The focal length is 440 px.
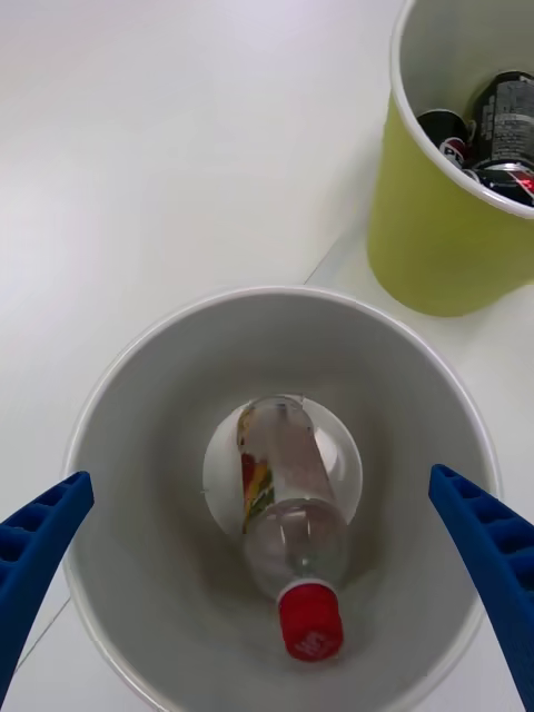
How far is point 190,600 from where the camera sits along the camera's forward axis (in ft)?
0.890

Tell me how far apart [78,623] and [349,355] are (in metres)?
0.330

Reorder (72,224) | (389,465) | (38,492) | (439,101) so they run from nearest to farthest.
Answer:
(389,465) → (439,101) → (38,492) → (72,224)

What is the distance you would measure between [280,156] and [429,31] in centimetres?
20.9

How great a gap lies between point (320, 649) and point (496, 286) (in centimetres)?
28.4

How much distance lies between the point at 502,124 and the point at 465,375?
0.734ft

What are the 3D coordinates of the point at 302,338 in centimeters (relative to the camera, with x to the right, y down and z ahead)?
(2.3, -1.2, 27.7)

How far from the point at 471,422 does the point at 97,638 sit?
200 millimetres

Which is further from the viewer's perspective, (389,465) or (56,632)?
(56,632)

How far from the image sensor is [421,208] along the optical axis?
0.289 meters

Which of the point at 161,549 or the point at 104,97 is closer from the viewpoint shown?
the point at 161,549

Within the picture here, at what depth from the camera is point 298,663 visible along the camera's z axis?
23.6cm

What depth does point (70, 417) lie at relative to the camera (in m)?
0.419

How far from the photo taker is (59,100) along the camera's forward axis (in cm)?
50.9

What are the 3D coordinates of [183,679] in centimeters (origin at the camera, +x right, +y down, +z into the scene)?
(-3.9, 15.4, 20.7)

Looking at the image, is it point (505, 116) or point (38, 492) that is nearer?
point (505, 116)

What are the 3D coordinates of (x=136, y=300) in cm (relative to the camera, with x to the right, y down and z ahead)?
(-13.2, -5.9, 44.6)

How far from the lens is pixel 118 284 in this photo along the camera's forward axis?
17.75 inches

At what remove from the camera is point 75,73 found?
51.8 centimetres

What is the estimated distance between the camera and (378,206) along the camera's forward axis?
0.361 m

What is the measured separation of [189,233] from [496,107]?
0.296m

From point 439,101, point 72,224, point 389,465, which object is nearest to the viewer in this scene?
point 389,465

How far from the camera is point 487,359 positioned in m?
0.438
